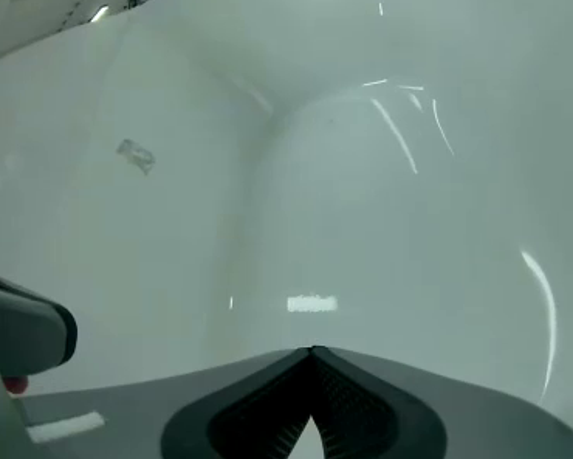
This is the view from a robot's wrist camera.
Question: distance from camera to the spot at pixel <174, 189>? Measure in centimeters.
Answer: Measured from the camera, the spot at pixel <174, 189> is 36.1 cm away.

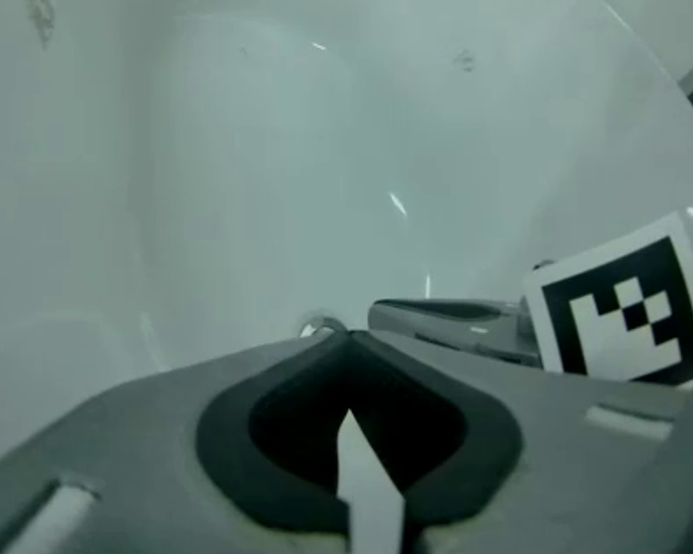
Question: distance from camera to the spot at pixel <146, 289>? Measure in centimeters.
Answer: Measured from the camera, the spot at pixel <146, 289> is 27.4 cm away.

